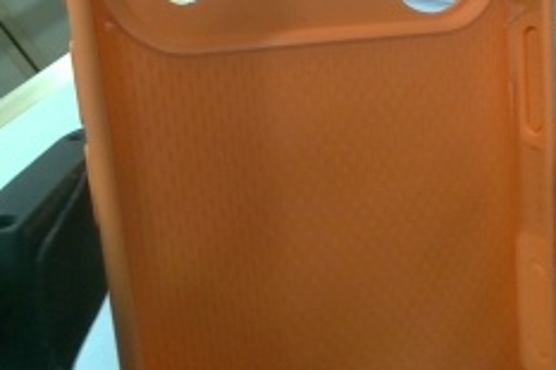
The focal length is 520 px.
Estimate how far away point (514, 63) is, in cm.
8.8
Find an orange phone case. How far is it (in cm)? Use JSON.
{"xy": [320, 122], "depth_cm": 8.7}
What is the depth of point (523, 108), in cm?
8.7
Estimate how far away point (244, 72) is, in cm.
8.6
